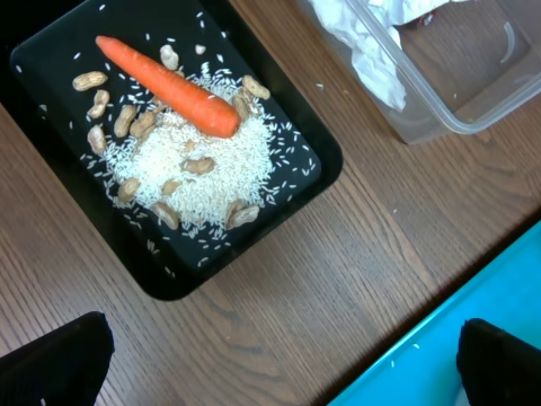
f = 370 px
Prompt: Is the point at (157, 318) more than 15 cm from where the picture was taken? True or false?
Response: true

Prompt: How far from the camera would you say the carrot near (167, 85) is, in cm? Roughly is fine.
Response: about 29 cm

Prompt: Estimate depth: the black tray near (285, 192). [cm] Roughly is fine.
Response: about 32 cm

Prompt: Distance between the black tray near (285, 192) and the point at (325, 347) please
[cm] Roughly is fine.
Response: about 14 cm

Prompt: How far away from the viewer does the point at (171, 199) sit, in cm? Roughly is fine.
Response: about 31 cm

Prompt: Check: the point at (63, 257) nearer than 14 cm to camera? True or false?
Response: false

